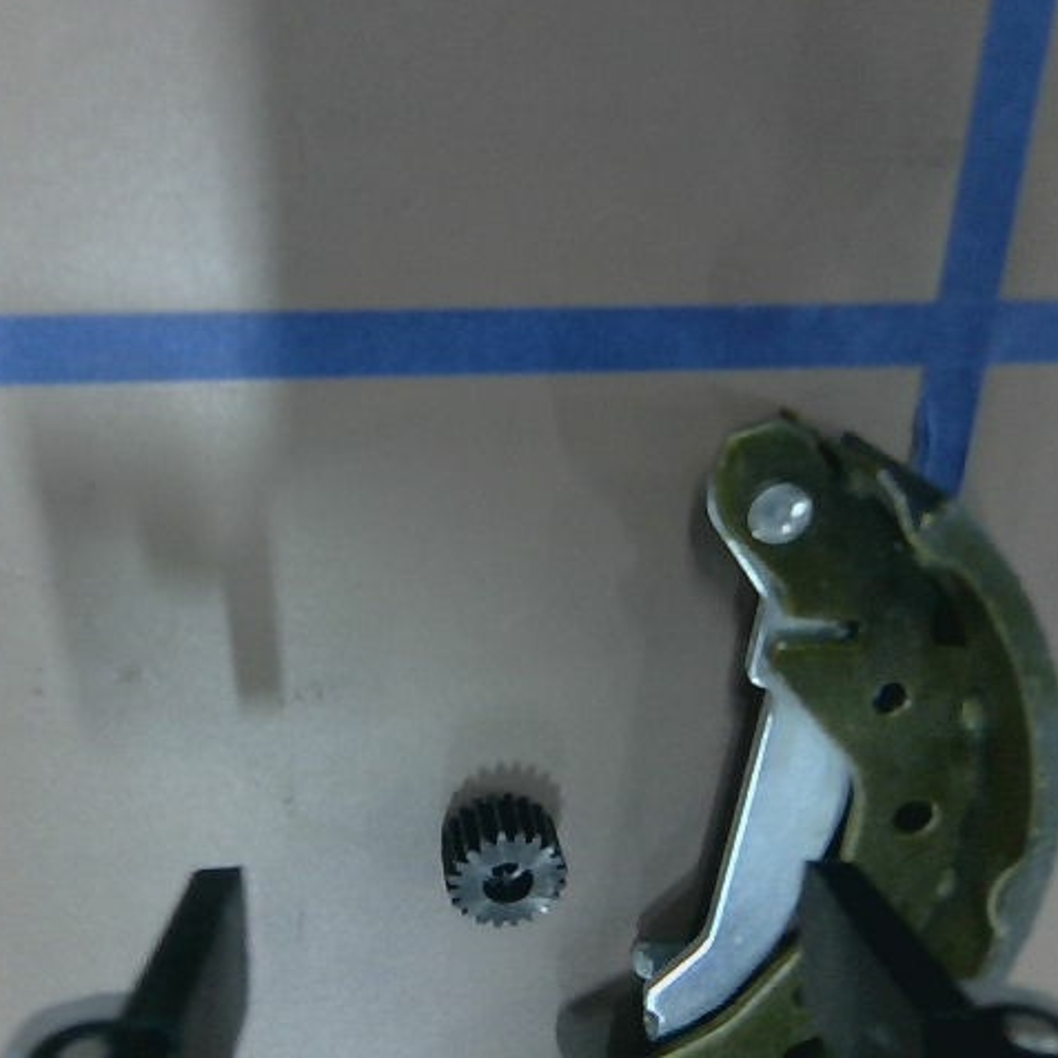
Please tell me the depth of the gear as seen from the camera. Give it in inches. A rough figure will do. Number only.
7
